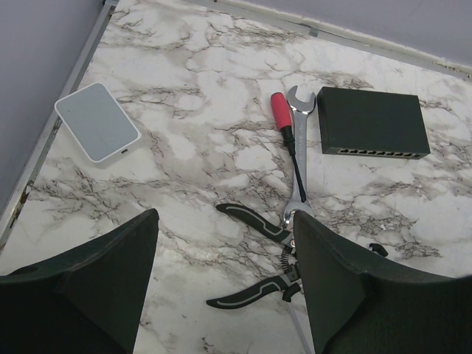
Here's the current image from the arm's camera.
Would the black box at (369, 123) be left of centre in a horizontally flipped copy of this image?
yes
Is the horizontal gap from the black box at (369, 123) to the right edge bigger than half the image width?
no
